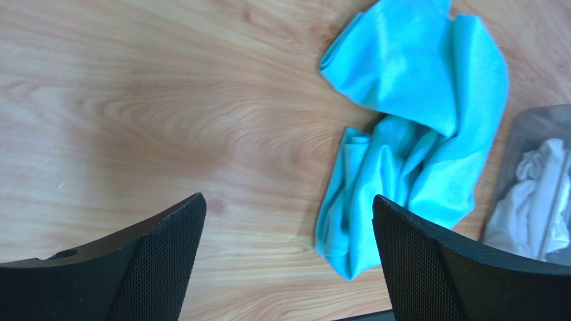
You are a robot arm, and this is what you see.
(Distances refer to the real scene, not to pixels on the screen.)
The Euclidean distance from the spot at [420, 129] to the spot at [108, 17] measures 26 centimeters.
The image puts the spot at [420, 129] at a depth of 27 centimeters.
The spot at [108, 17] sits 17 centimeters from the camera.
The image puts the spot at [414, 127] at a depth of 27 centimeters.
